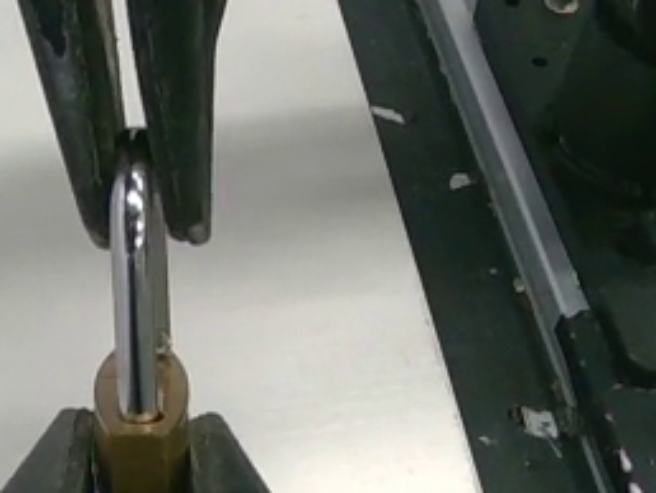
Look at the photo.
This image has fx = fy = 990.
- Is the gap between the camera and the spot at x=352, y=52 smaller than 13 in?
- no
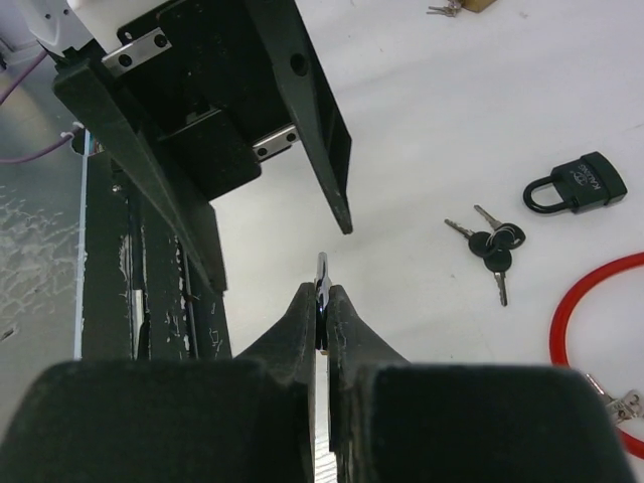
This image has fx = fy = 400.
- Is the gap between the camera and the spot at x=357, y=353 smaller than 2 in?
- no
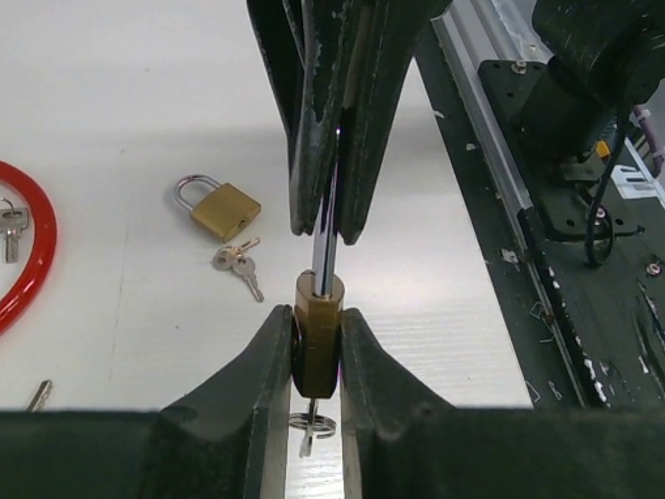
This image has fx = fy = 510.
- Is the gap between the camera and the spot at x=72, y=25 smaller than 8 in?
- no
